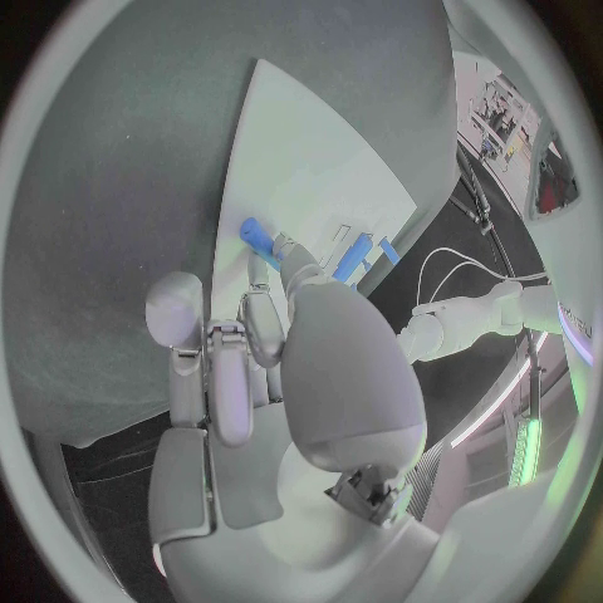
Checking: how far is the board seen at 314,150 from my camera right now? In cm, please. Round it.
10cm.
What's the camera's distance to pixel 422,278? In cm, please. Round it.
63cm.
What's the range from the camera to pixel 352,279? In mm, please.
345mm.
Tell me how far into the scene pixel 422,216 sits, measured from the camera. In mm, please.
392mm.
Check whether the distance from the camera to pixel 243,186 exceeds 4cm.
Yes.
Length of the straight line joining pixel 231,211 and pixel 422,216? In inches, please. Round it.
21in.
